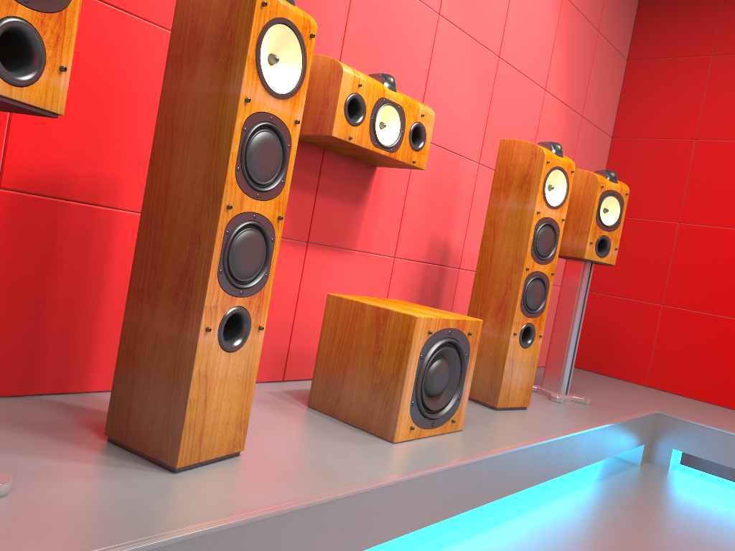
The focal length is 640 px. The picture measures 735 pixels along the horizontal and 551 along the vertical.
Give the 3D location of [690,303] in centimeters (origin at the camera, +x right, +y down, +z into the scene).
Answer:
(189, 17, 371)

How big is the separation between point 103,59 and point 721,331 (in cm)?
344

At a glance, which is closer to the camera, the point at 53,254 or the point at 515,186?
the point at 53,254

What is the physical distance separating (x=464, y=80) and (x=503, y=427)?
150 centimetres

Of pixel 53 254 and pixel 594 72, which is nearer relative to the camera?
pixel 53 254

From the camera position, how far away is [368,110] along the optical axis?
202 centimetres

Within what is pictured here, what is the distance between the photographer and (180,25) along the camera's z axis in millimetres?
1344

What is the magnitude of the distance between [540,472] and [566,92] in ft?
7.38

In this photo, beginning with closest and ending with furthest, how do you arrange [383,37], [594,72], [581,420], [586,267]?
[383,37] < [581,420] < [586,267] < [594,72]

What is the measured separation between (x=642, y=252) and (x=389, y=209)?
6.95 feet

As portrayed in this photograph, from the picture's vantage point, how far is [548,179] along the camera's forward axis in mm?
2410

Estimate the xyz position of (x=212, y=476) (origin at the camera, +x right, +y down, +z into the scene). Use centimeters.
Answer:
(-32, 41, 130)

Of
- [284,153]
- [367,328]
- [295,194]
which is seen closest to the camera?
[284,153]

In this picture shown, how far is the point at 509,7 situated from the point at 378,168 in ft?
3.79

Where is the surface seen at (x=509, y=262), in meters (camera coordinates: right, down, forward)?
(0.54, -0.05, 2.44)

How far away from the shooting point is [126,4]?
5.32ft

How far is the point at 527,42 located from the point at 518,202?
3.67 feet

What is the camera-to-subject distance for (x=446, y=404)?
1.94m

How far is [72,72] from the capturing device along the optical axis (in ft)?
5.08

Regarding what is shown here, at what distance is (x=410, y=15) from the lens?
2443 millimetres

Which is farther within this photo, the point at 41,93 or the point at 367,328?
the point at 367,328

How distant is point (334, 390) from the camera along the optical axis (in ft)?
6.27

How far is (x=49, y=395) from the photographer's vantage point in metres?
1.63
